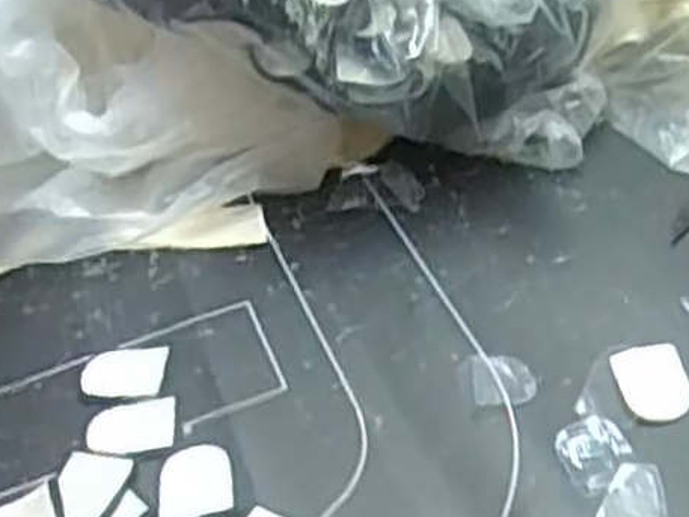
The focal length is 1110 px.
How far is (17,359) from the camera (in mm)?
444

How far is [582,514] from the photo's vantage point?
34.4cm

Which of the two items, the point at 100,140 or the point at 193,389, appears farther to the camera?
the point at 100,140

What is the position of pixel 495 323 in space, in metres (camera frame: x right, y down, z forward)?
(0.057, 0.025, 0.419)

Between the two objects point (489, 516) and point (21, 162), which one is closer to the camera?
point (489, 516)

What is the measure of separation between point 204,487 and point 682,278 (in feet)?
0.628

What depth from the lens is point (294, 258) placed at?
1.549 feet

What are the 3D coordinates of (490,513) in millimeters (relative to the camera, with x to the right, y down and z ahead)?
(46, 81, 351)

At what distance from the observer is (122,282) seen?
18.58 inches

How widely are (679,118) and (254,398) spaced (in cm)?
22.0

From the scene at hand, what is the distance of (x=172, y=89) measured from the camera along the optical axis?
48.0 centimetres

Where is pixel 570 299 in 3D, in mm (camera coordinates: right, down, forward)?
(86, 15, 418)

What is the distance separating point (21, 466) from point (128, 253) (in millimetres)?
110

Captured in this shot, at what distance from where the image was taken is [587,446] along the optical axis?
36.3 centimetres

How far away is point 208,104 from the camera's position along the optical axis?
481 mm

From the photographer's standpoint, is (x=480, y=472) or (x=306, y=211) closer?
(x=480, y=472)

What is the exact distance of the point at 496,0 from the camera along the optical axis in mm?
431

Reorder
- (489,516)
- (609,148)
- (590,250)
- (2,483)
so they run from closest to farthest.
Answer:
(489,516) → (2,483) → (590,250) → (609,148)

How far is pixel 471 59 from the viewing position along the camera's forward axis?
459 mm

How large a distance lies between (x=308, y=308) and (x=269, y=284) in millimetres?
24

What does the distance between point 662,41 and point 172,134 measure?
0.215 meters

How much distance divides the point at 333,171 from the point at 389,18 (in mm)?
82

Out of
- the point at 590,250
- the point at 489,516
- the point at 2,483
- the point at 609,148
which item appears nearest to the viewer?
the point at 489,516
